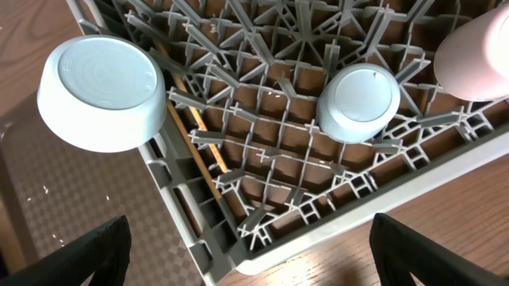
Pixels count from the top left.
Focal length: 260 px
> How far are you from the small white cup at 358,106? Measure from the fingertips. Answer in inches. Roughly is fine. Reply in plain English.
The small white cup at 358,106 is located 6 in from the end effector's fingertips.
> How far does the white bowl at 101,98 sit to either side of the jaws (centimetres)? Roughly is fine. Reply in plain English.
Measured sideways from the fingers, the position of the white bowl at 101,98 is 13 cm to the left.
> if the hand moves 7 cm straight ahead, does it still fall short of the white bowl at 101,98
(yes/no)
yes
